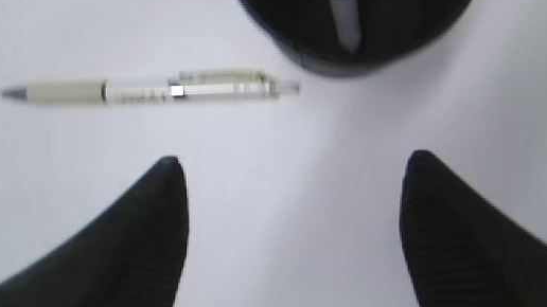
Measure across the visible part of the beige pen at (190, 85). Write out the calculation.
Physical span ≈ 14.7 cm
Edge pixels: (0, 93), (297, 82)
Apparent span = √((297 − 0)² + (93 − 82)²) = 297 px
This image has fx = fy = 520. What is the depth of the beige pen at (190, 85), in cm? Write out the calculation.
Distance from the camera = focal length × physical span ÷ apparent span = 520 × 14.7 ÷ 297 = 25.7 cm
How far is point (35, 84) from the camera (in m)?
0.262
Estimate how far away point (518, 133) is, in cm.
25.1
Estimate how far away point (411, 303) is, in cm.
25.3
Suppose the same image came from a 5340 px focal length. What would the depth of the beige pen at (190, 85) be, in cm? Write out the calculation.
Distance from the camera = focal length × physical span ÷ apparent span = 5340 × 14.7 ÷ 297 = 264.3 cm
